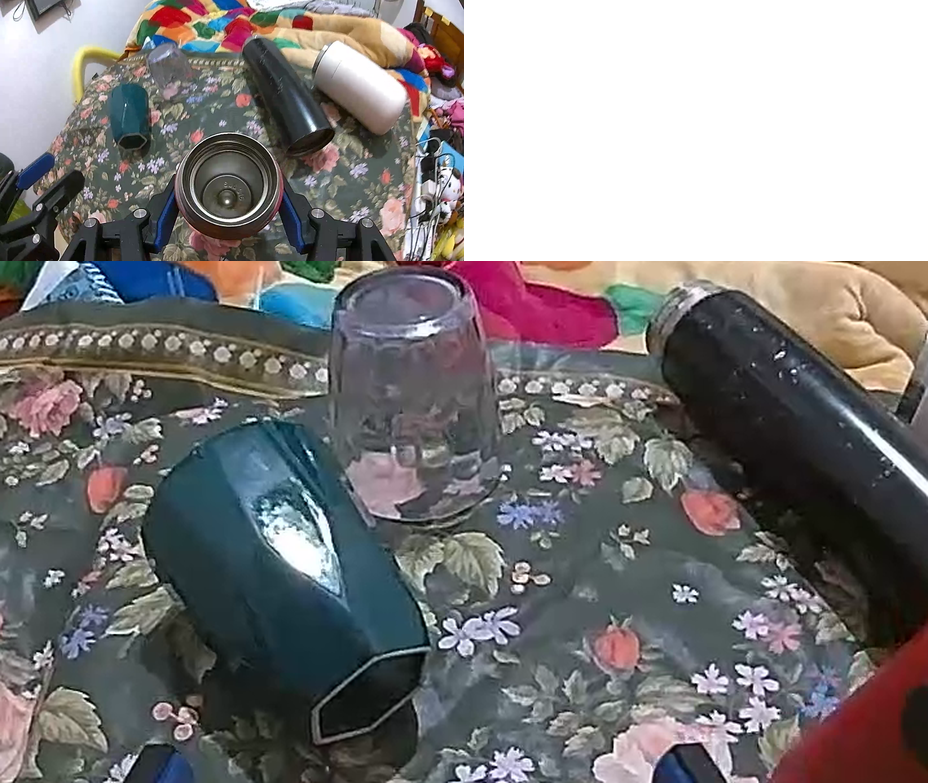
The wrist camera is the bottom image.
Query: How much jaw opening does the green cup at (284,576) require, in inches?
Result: about 2.3 inches
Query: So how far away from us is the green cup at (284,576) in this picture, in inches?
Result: about 8.5 inches
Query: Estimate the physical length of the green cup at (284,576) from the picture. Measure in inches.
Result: about 3.9 inches
